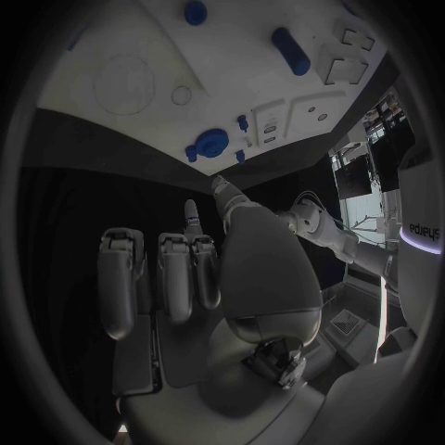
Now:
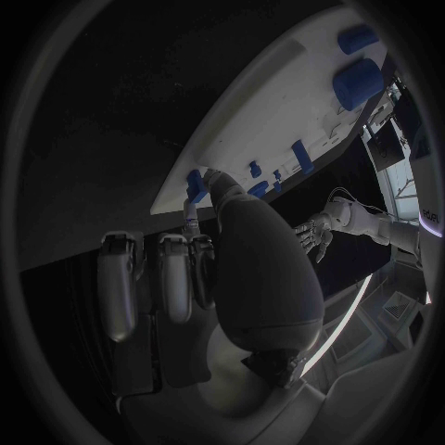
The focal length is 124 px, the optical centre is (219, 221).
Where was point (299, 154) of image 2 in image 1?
[286, 44]
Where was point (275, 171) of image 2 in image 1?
[241, 117]
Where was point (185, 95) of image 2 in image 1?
out of view
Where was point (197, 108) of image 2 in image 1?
out of view
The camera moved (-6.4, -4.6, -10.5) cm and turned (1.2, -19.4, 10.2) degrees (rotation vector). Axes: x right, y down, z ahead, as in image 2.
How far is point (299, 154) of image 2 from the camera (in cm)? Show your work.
Match in image 1: (286, 44)
Lens distortion: too large to triangulate
Depth by eye ≈ 14.0 cm
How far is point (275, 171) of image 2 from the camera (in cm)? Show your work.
Match in image 1: (241, 117)
Lens distortion: too large to triangulate
Depth by eye ≈ 25.8 cm
